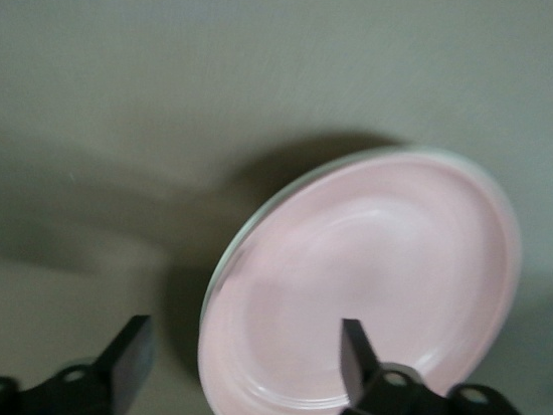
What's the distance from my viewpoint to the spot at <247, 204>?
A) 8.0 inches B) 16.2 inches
A)
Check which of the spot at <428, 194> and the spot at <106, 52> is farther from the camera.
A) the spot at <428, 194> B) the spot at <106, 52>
A)
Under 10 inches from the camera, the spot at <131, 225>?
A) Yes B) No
A)
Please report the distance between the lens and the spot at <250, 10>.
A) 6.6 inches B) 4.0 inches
A)
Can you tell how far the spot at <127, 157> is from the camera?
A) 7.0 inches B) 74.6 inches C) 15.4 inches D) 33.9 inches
A)
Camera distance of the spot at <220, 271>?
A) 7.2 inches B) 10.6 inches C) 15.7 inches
A)
